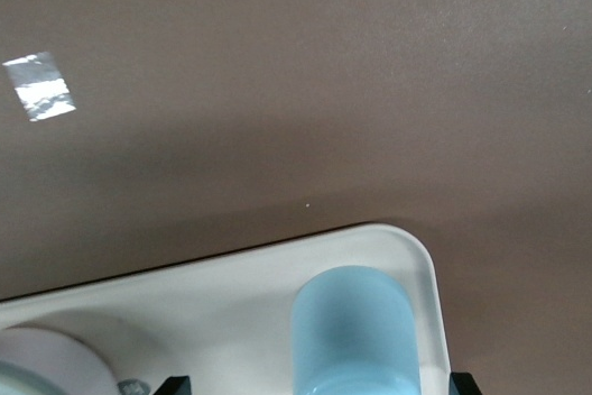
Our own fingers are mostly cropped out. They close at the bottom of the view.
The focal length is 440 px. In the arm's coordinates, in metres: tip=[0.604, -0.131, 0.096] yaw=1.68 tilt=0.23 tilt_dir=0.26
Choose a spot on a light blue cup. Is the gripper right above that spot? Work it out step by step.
Light blue cup: at (355, 377)
Going straight down, the gripper lands at: (325, 294)
Offset right in the picture ≈ 0.013 m
Offset up in the picture ≈ -0.010 m
Picture right, in the arm's axes = (cos(yaw), sin(yaw)) = (cos(1.68), sin(1.68)) = (-0.109, 0.994)
Picture up, in the arm's axes = (-sin(yaw), cos(yaw)) = (-0.994, -0.109)
Move = offset right · picture right + offset up · picture up = 0.013 · (-0.109, 0.994) + (-0.010) · (-0.994, -0.109) = (0.009, 0.014) m
New position = tip + move = (0.604, -0.131) + (0.009, 0.014) = (0.613, -0.117) m
Distance to move = √(0.009² + 0.014²) = 0.017 m
Lined up (within 0.02 m)? 0.017 < 0.02, so yes
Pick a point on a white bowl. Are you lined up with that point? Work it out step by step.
White bowl: at (34, 394)
Going straight down, the gripper lands at: (325, 294)
Offset right in the picture ≈ -0.145 m
Offset up in the picture ≈ -0.034 m
Picture right, in the arm's axes = (cos(yaw), sin(yaw)) = (cos(1.68), sin(1.68)) = (-0.109, 0.994)
Picture up, in the arm's axes = (-sin(yaw), cos(yaw)) = (-0.994, -0.109)
Move = offset right · picture right + offset up · picture up = -0.145 · (-0.109, 0.994) + (-0.034) · (-0.994, -0.109) = (0.050, -0.140) m
New position = tip + move = (0.604, -0.131) + (0.050, -0.140) = (0.654, -0.271) m
Distance to move = √(0.050² + (-0.140)²) = 0.149 m
Lined up (within 0.02 m)? 0.149 ≥ 0.02, so no
